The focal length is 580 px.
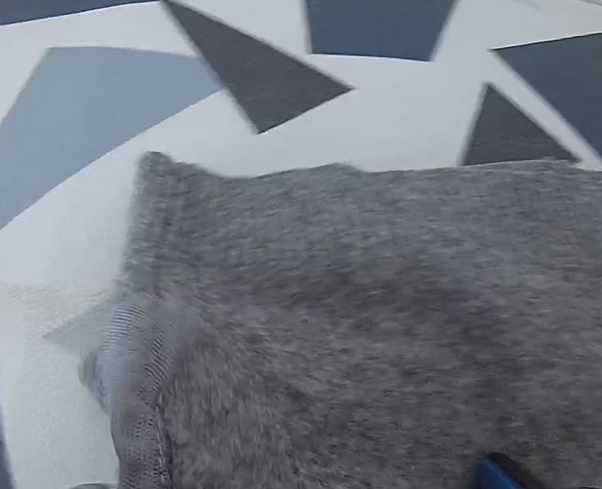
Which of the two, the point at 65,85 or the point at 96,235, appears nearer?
the point at 96,235

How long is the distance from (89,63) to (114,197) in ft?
0.303

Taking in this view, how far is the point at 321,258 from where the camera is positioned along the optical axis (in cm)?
16.6

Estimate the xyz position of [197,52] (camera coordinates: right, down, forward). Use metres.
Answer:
(-0.049, -0.092, 0.270)

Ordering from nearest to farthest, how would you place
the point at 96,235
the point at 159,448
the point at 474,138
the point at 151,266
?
1. the point at 159,448
2. the point at 151,266
3. the point at 96,235
4. the point at 474,138

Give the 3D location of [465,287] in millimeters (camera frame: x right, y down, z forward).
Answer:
(46, 12, 164)

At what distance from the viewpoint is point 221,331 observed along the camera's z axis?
14.9 cm

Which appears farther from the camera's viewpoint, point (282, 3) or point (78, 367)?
point (282, 3)

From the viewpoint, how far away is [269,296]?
0.523ft

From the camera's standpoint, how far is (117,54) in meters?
0.267

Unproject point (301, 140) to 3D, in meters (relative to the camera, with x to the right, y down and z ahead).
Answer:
(0.000, -0.042, 0.236)

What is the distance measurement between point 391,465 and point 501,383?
3.9cm

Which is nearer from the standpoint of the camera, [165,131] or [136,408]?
[136,408]

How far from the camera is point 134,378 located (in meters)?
0.138

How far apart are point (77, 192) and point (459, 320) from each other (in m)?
0.147

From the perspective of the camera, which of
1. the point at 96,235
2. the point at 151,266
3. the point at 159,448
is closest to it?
the point at 159,448

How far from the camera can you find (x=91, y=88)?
0.827ft

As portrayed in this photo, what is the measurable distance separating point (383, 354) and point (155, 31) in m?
0.210

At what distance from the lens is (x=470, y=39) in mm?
299

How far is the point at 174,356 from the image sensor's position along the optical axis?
142 millimetres

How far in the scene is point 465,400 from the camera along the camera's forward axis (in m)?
0.144

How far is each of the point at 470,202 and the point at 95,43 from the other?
0.653 ft

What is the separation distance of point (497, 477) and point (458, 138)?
16.1 centimetres
